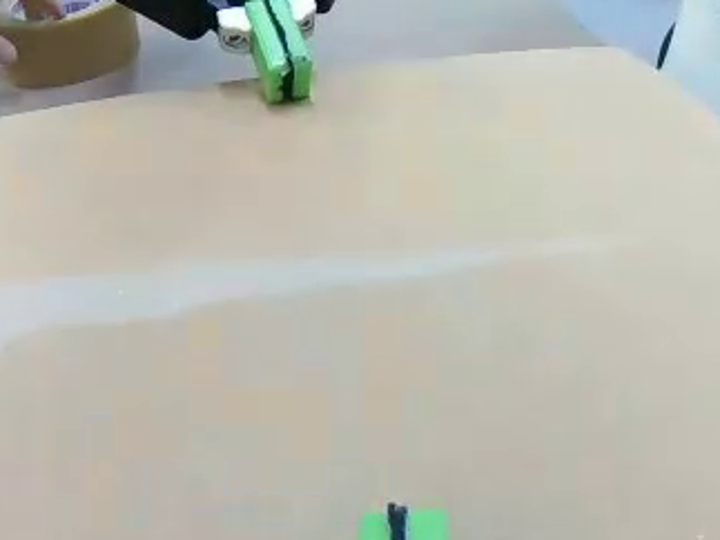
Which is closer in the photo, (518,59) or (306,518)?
(306,518)

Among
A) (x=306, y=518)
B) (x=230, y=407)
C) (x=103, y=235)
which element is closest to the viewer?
(x=306, y=518)

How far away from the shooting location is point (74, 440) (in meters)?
0.170

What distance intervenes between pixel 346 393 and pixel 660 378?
3.02 inches

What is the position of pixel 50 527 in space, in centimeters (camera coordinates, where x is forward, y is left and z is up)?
(15.4, 6.5, -5.3)

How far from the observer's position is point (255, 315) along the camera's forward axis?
0.657ft

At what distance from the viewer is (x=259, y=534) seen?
15.5cm

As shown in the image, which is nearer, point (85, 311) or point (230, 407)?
point (230, 407)

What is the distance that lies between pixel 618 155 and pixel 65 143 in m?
0.202

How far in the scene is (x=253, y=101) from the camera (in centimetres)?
30.7

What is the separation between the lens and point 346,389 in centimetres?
18.3

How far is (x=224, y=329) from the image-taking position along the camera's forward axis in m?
0.197

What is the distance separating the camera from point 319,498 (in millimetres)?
162

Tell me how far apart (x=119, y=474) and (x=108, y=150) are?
151mm

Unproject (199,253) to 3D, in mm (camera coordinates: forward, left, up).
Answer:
(229, 46, 5)

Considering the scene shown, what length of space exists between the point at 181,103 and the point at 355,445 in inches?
7.25

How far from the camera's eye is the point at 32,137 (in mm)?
293

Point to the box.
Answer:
(308,295)
